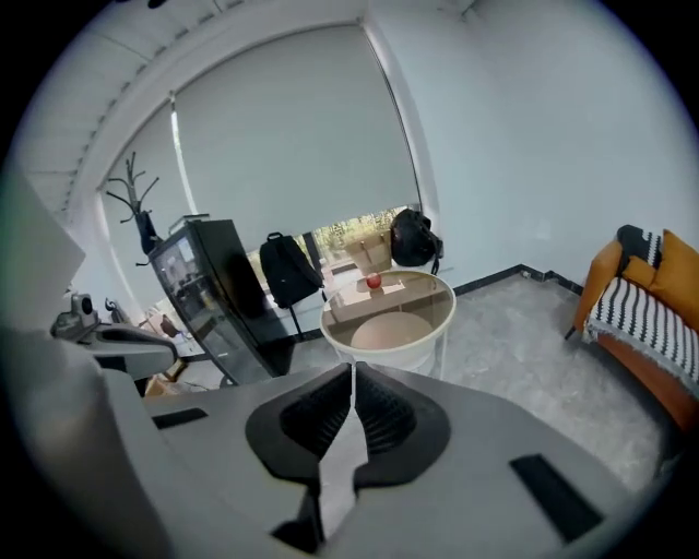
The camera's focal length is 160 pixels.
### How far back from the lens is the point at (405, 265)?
114.3 cm

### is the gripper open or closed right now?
the gripper looks closed, with its fingers together.

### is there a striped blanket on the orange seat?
yes, there is

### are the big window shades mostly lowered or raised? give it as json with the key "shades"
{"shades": "mostly lowered"}

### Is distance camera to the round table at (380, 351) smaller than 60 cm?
yep

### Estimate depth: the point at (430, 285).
76.3 cm

